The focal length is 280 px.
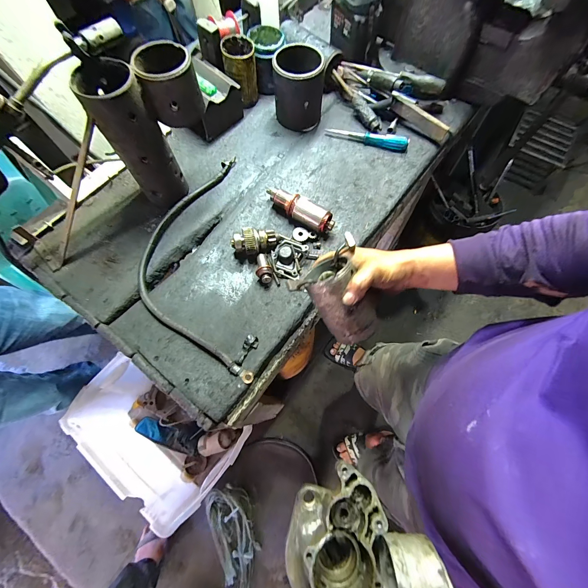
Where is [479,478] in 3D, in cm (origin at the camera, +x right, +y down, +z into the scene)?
(15.7, 15.7, 22.6)

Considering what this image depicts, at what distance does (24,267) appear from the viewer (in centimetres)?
56.2

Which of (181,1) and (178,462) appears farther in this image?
(181,1)

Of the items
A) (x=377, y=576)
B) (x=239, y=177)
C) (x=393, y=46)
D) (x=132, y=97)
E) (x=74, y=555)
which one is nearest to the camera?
(x=377, y=576)

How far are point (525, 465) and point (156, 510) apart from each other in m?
1.063

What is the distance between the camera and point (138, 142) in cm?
47.5

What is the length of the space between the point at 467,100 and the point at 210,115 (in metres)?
0.637

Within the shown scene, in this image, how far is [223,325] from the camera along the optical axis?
534 millimetres

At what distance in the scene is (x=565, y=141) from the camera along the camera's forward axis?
1493 mm

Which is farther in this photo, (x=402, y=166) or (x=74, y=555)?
(x=74, y=555)

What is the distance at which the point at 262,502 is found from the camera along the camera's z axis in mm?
1099

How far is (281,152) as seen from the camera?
0.676m

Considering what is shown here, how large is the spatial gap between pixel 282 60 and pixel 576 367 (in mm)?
729

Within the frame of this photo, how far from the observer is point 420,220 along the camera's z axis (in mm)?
1223

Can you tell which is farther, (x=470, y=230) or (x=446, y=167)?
(x=446, y=167)

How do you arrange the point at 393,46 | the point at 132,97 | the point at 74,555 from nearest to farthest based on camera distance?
the point at 132,97 → the point at 393,46 → the point at 74,555

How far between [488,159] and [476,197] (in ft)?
1.658

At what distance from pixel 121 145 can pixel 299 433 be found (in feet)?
3.866

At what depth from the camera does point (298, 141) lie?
69.0cm

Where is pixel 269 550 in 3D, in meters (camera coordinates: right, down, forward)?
(-0.090, 0.980, 1.030)

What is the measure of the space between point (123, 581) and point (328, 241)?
1262 millimetres

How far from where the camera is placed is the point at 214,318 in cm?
53.8

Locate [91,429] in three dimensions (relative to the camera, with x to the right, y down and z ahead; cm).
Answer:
(-72.6, 49.2, 100.0)
